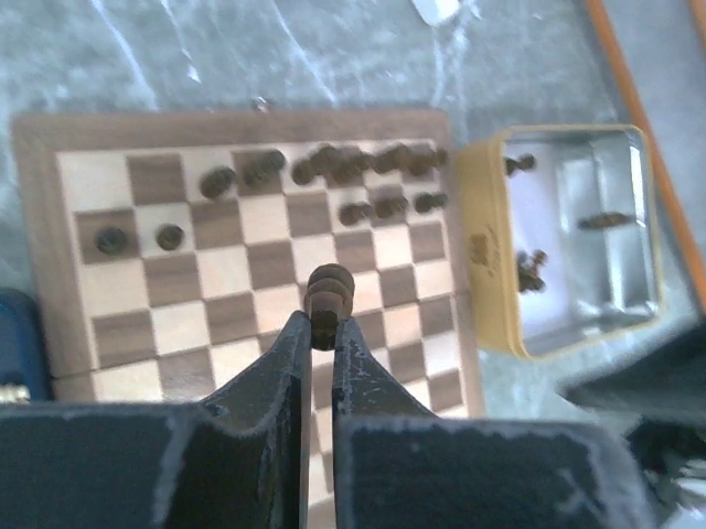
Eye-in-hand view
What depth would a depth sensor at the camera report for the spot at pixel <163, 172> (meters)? 0.281 m.
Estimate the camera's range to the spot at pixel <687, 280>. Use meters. 0.557 m.
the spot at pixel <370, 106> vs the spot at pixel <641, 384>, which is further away The spot at pixel <370, 106>.
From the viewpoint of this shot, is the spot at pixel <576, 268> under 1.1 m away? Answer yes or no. Yes.
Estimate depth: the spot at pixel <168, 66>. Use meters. 0.306 m.
